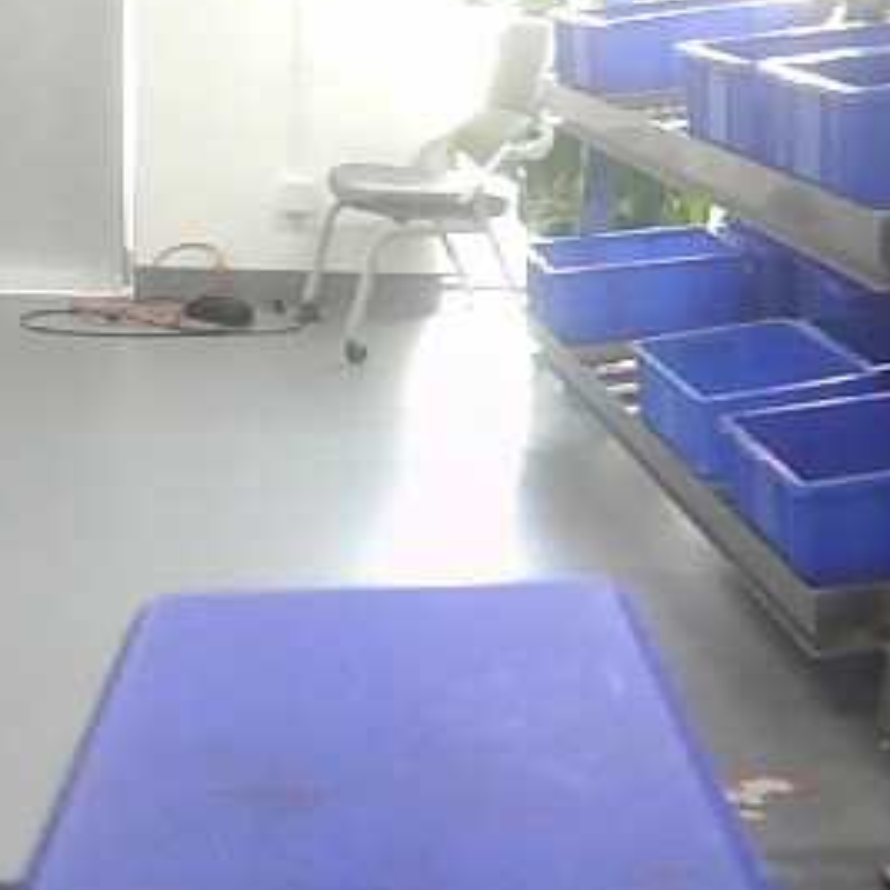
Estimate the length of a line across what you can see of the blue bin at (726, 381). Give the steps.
True size ≈ 33.6 cm
Endpoints: (652, 426), (812, 331)
Size in the image = √((812 - 652)² + (426 - 331)²) = 186 px
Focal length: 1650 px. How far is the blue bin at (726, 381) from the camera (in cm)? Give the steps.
Distance from the camera = focal length · true size / size in the image = 1650 · 33.6 / 186 = 298.1 cm
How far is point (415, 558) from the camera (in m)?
2.818
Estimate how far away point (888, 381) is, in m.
2.672
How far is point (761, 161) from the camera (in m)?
2.507
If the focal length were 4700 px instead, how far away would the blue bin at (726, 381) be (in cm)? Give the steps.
Distance from the camera = focal length · true size / size in the image = 4700 · 33.6 / 186 = 849.0 cm
